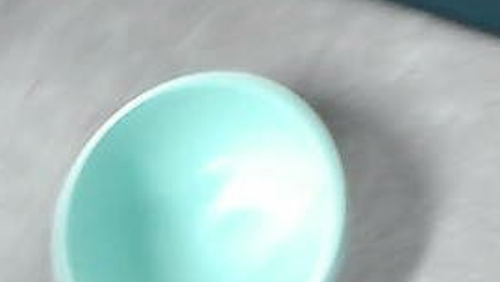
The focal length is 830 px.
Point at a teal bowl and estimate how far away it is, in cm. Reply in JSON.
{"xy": [199, 223], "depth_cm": 37.9}
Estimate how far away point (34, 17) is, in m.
0.450
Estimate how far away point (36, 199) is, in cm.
41.6
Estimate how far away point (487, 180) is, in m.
0.342
